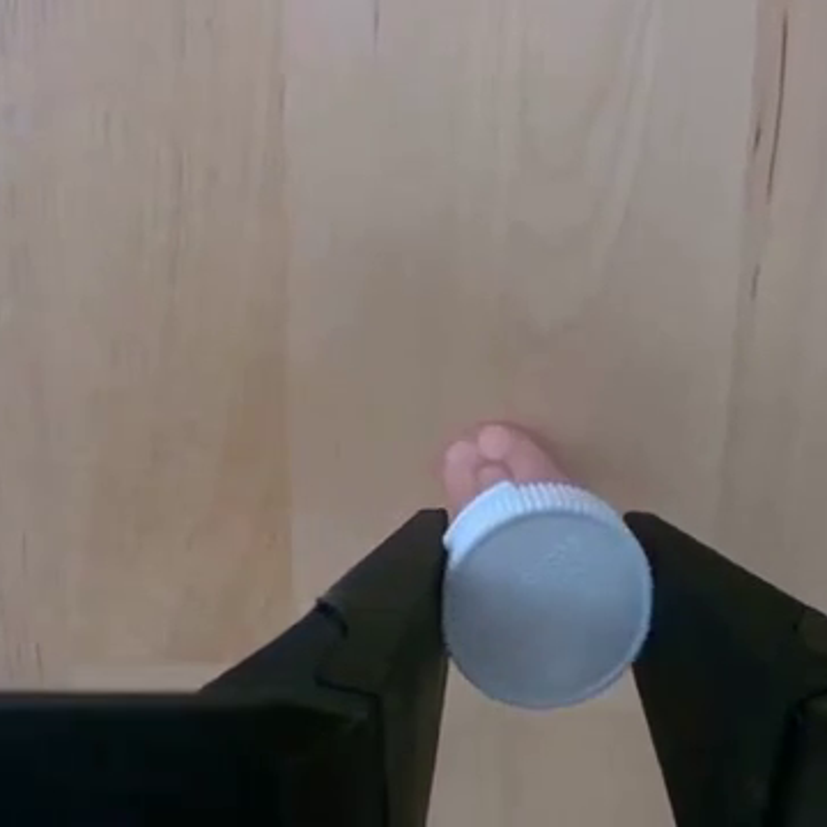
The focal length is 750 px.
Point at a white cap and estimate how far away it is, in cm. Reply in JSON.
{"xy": [550, 582], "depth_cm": 8.4}
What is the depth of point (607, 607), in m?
0.085
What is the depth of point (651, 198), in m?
0.145
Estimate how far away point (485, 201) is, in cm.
14.1
